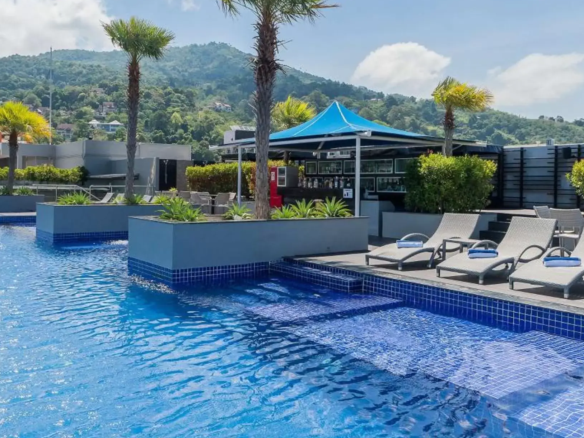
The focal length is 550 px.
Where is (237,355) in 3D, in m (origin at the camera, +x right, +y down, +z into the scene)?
(-0.49, 1.19, 4.85)

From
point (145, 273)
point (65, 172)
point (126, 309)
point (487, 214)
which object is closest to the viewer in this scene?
point (126, 309)

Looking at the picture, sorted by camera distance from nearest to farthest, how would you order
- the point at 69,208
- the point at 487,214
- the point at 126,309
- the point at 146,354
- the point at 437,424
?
1. the point at 437,424
2. the point at 146,354
3. the point at 126,309
4. the point at 487,214
5. the point at 69,208

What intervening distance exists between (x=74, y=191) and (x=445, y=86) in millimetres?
15566

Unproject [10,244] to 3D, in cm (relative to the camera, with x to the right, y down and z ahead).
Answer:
(-636, 57, 1203)

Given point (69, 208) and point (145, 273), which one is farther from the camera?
point (69, 208)

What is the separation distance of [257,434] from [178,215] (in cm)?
541

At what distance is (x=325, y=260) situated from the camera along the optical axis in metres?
8.45

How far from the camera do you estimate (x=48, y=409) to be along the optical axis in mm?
3577

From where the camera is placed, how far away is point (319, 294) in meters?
7.23

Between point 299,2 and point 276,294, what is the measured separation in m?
4.99

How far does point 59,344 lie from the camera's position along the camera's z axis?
196 inches

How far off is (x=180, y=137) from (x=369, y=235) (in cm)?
5790

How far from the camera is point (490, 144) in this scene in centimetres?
1857

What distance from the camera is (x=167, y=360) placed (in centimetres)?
465

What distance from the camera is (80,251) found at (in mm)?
11323

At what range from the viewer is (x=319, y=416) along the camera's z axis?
3.66 metres

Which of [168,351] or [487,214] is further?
[487,214]

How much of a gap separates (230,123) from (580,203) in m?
55.4

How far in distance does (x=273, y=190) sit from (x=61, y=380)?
11.5m

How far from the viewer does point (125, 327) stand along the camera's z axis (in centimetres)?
564

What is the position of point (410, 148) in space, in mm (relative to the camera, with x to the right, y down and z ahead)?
(3135, -1923, 14787)

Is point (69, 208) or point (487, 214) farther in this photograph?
point (69, 208)
